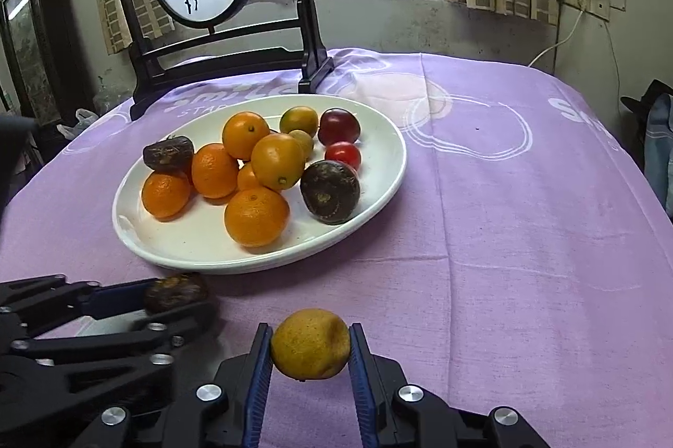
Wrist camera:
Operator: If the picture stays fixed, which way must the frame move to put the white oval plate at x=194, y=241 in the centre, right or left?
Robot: left
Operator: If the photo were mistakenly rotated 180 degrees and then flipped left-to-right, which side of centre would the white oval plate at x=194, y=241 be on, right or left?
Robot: left
